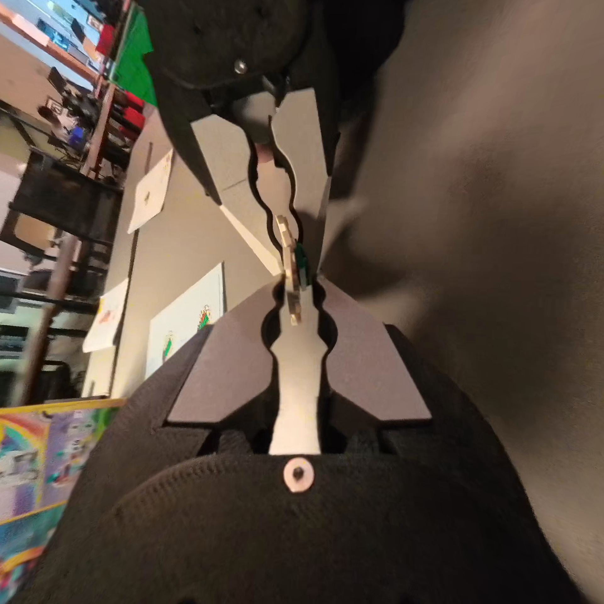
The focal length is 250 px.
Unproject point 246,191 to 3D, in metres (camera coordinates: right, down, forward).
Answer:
(-0.030, -0.060, 0.138)

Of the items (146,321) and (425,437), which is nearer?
(425,437)

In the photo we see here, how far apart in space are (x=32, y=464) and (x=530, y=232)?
1.517 ft

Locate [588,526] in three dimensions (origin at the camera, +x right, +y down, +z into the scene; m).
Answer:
(0.094, 0.073, 0.083)

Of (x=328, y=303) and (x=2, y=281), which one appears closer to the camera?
(x=328, y=303)

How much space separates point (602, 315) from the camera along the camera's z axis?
0.091m

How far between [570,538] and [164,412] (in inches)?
5.35

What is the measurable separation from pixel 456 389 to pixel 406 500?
0.121 ft

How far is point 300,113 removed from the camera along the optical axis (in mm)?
129

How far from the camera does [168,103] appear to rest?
0.125 m

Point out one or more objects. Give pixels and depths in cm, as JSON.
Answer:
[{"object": "table", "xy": [490, 228], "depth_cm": 11.9}, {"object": "tan round lego plate", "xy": [292, 277], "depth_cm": 11.7}]

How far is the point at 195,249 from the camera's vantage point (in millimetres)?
319

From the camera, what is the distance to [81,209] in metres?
1.743

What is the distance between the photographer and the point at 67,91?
2.428 metres

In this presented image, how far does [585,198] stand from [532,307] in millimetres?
47

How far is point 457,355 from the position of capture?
0.116 m

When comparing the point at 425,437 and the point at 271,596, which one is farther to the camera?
the point at 425,437

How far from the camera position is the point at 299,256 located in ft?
0.423
